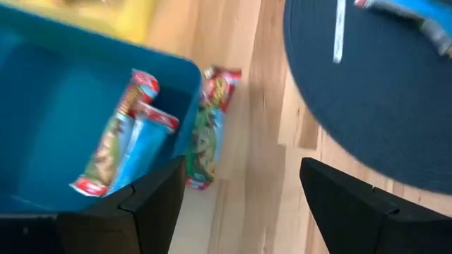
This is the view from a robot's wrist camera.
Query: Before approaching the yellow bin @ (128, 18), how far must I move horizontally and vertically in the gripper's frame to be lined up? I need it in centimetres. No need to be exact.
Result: left: 11 cm, up: 8 cm
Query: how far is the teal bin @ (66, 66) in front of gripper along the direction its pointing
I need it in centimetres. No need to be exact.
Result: 18 cm
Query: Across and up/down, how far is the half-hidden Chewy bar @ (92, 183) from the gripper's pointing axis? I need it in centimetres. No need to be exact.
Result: left: 14 cm, down: 7 cm
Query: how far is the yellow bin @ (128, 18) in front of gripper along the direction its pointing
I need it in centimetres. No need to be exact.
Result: 15 cm
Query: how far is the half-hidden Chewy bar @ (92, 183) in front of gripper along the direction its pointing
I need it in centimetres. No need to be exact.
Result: 9 cm
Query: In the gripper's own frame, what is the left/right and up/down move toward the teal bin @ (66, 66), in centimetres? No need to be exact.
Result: left: 20 cm, up: 3 cm
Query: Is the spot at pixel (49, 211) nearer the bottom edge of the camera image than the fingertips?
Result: yes
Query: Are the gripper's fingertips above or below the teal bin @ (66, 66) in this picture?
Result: below
